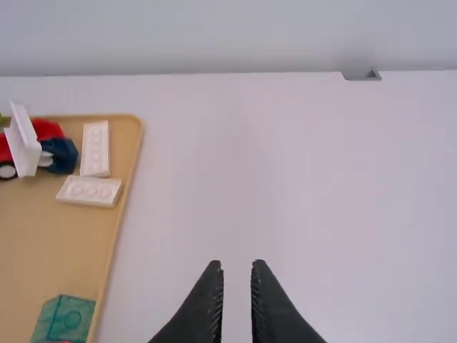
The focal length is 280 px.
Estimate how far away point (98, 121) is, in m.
0.401
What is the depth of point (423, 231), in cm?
29.6
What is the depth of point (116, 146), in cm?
37.1
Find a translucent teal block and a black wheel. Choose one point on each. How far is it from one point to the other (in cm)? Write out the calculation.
Translucent teal block: at (66, 316), depth ≈ 22.8 cm
Black wheel: at (8, 173), depth ≈ 32.8 cm
Difference across the image ≈ 17.5 cm
Depth difference = 32.8 − 22.8 = 10.0 cm
Straight-line distance = √(difference across the image² + depth difference²) = √(17.5² + 10.0²) = 20.2 cm
